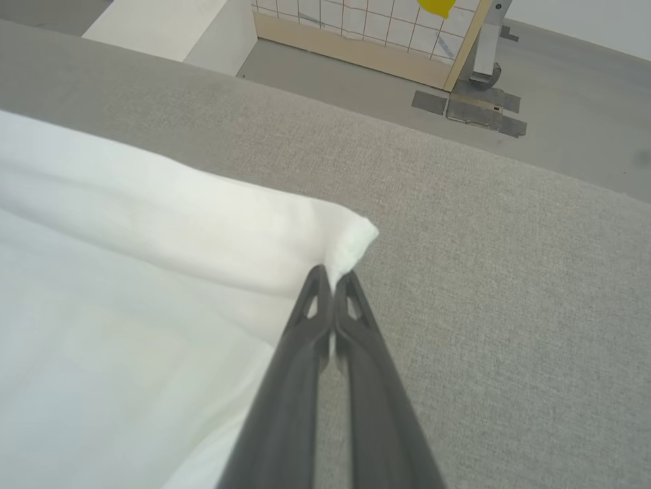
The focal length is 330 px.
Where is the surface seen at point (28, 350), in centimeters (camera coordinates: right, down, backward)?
(-17.2, 6.2, -18.6)

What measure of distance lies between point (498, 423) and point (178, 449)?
0.571 feet

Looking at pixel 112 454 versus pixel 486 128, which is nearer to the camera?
pixel 112 454

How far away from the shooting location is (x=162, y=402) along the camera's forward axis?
17.6 cm

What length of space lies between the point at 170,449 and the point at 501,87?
0.833 m

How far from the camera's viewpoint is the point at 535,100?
70.1 centimetres

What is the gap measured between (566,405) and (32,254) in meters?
0.342

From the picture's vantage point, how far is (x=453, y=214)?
9.34 inches

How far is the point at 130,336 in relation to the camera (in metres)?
0.190

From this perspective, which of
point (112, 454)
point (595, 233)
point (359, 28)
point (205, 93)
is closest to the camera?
point (112, 454)

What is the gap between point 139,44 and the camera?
22.61 inches

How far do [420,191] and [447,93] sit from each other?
1.860 ft

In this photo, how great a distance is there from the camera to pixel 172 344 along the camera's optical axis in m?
0.187

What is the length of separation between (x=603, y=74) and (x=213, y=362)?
3.194 feet

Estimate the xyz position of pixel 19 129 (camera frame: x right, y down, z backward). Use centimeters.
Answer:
(-19.6, -7.4, -20.3)

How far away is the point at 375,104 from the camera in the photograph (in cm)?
68.9

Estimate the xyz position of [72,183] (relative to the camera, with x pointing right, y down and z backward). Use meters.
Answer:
(-0.157, -0.038, -0.202)

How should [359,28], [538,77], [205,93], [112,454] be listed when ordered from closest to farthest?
1. [112,454]
2. [205,93]
3. [359,28]
4. [538,77]

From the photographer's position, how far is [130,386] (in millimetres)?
180

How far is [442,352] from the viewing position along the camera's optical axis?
0.200 m

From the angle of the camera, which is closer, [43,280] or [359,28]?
[43,280]

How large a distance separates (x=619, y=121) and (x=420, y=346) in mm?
811

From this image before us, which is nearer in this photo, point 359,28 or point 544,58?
point 359,28
